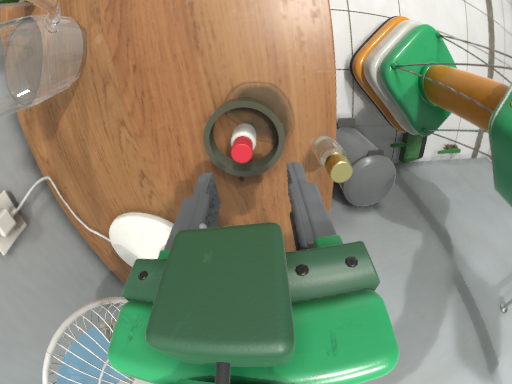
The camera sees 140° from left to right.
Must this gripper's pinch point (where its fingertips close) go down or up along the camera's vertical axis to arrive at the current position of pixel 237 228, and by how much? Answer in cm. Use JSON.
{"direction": "down", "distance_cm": 1.7}

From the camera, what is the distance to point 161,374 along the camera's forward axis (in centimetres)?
3.9

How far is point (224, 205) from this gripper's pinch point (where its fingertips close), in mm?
160

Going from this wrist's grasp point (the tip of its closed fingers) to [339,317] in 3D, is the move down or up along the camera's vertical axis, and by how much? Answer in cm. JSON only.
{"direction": "down", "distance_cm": 4.3}

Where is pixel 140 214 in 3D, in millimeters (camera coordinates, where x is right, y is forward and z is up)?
(-195, 314, -38)

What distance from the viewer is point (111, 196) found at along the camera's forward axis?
302mm

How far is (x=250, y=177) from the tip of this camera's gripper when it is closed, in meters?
0.12

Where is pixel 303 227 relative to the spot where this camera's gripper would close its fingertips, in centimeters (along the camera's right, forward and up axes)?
(2.5, -6.3, -2.3)

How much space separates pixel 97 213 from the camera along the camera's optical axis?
0.33m

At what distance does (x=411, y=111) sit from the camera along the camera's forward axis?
626mm

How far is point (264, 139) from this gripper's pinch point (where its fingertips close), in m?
0.11

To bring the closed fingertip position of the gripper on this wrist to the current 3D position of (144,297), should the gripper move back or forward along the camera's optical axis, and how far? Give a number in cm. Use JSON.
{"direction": "back", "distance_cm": 9.6}

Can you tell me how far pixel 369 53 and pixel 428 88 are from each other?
0.29m

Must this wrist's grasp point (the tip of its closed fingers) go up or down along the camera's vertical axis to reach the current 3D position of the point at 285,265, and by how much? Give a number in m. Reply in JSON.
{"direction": "down", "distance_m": 0.024}

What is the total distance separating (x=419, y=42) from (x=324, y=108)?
733 millimetres

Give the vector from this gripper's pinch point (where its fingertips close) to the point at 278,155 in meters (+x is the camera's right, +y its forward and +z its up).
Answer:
(0.029, 0.076, 0.035)

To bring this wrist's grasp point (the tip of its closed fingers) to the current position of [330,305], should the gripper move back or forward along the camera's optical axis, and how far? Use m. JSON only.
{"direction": "back", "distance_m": 0.105}

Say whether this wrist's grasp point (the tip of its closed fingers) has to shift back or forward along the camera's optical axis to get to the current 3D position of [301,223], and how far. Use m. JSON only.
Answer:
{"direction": "back", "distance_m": 0.060}

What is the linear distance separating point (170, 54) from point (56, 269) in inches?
18.59

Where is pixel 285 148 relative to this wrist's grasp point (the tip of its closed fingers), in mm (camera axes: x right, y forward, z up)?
(40, 97, 47)
